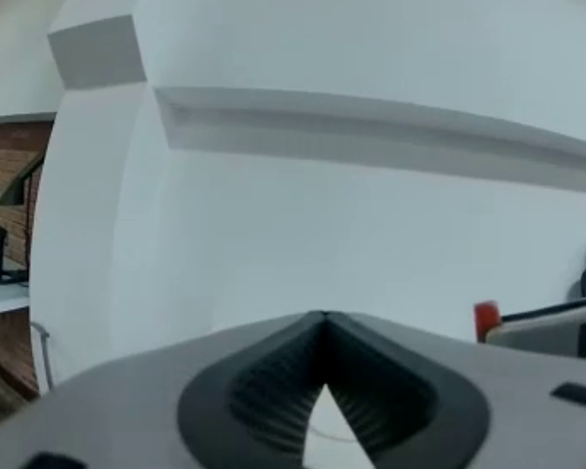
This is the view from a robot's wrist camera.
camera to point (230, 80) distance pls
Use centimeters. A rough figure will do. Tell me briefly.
Relative to the camera, point (230, 80) sits at a depth of 62cm.
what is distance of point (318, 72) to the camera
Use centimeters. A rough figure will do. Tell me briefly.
In this image, the depth of point (318, 72) is roughly 60cm.
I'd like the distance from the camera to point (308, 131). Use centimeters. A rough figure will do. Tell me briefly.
The depth of point (308, 131) is 75cm.
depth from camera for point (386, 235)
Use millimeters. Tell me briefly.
Relative to the camera, point (386, 235) sits at a depth of 735mm.
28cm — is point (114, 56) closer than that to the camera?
No.
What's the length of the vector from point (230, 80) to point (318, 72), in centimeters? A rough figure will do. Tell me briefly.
The distance of point (230, 80) from point (318, 72) is about 25cm.
